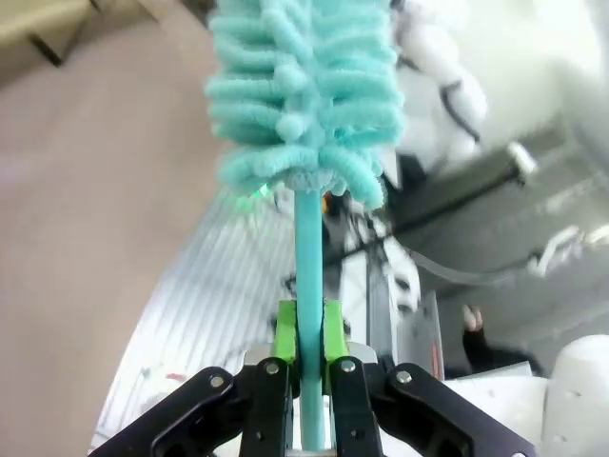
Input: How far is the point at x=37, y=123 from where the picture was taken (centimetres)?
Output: 43.2 cm
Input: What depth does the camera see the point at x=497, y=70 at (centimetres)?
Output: 296.0 cm
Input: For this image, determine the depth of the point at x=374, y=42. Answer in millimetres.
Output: 108 mm
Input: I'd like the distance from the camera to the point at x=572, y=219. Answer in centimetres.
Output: 239.2 cm
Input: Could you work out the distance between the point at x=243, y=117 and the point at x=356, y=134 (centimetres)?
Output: 4.1 cm
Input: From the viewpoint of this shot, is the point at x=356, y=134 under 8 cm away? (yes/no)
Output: No
